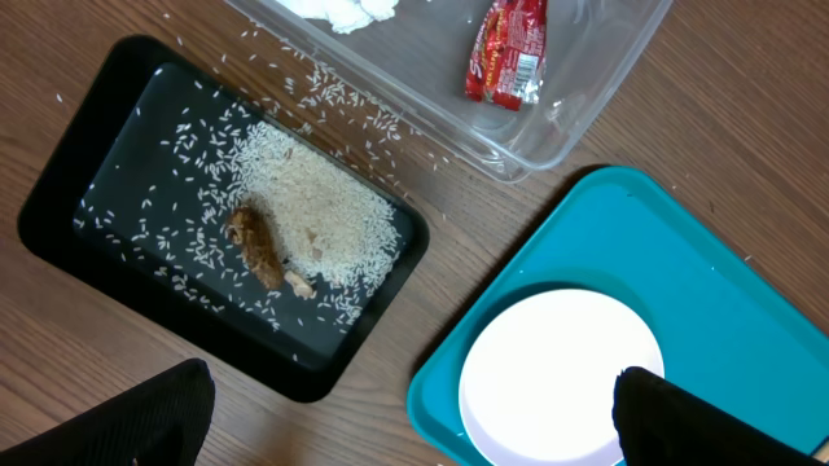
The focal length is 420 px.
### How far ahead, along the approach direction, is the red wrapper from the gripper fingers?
Estimated 11.0 inches.

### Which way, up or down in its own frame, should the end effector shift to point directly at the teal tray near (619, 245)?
In the end effector's frame, the vertical direction toward the teal tray near (619, 245) is down.

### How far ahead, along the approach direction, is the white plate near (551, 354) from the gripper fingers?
Estimated 9.0 inches.

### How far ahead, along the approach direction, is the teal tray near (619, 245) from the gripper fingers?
Estimated 10.4 inches.

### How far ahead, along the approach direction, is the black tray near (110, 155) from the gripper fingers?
Estimated 10.3 inches.

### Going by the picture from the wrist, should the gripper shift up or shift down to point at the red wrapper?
Up, as the camera sees it.

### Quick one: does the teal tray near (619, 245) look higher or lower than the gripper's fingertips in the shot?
The teal tray near (619, 245) is higher in the shot.

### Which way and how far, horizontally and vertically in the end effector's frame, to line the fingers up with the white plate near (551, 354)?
Move the gripper 4.9 inches to the right and 7.8 inches down.

